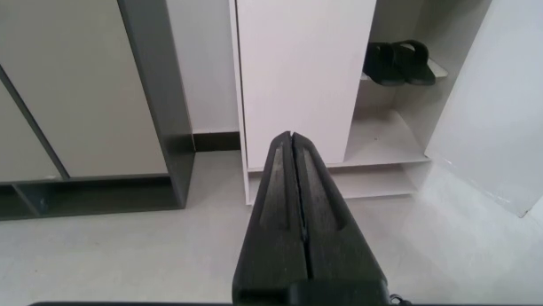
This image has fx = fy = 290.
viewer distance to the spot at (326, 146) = 61 cm
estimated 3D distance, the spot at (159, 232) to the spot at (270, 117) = 36 cm
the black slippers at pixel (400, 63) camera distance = 58 cm
